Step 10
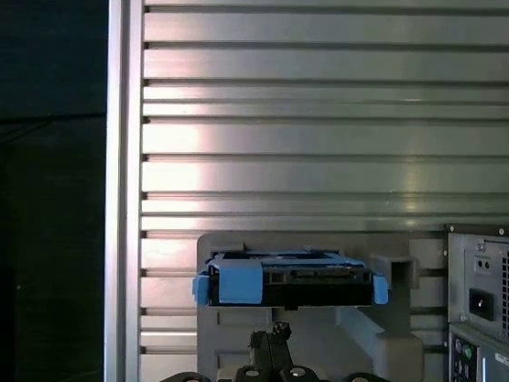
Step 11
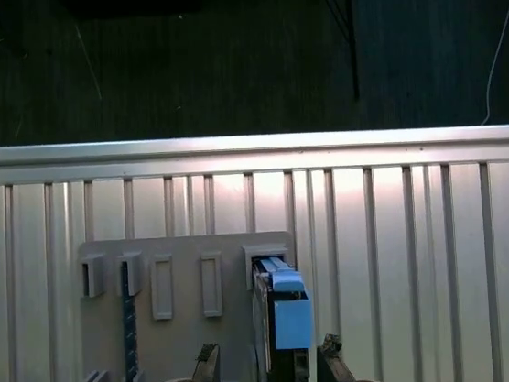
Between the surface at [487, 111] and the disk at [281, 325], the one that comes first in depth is the disk at [281, 325].
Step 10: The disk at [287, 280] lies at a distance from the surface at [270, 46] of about 10.5in.
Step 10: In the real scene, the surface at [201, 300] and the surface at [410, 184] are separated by 10.7in, point to point.
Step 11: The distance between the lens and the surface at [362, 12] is 49.1in.
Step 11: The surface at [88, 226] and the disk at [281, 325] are 9.4in apart.
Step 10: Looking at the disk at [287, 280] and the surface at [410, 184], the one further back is the surface at [410, 184].
